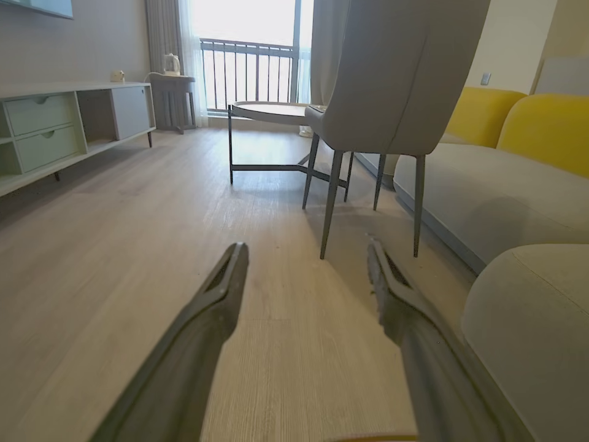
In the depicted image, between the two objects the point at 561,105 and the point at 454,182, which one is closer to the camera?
the point at 454,182

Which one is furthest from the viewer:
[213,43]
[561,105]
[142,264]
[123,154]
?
[213,43]

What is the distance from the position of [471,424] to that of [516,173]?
1.290 meters

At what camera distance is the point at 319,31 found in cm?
291.5

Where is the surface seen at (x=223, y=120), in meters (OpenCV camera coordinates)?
(-0.861, -1.219, 3.638)

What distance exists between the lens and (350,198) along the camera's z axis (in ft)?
5.663

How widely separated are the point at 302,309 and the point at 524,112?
1684 mm

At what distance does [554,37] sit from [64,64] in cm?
327.2

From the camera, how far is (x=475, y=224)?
3.343 feet

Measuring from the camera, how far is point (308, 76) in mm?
3370

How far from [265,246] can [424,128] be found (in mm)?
723

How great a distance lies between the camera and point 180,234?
1263 mm

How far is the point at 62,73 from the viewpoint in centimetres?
204.5

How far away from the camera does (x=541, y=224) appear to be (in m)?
0.769

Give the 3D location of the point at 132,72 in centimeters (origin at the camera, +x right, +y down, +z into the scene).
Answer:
(-159.2, -147.0, 296.9)

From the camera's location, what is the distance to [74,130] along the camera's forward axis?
1562 mm

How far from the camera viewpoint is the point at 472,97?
6.454 ft

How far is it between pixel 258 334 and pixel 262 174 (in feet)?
4.585

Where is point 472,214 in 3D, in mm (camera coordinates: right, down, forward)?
(646, -24, 1043)

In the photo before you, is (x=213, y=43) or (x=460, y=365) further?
(x=213, y=43)

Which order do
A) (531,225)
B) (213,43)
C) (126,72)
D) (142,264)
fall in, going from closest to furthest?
(531,225) < (142,264) < (126,72) < (213,43)

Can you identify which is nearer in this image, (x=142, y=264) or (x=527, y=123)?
(x=142, y=264)

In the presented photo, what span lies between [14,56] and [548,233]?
2.602m
